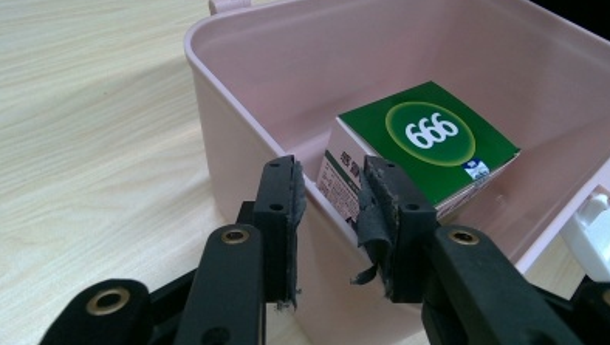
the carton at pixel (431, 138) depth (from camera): 19.2 cm
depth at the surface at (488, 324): 5.0 cm
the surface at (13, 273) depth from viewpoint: 19.1 cm
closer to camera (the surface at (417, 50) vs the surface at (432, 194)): the surface at (432, 194)
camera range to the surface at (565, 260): 25.0 cm
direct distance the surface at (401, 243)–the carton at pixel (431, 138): 13.0 cm
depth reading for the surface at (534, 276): 23.9 cm
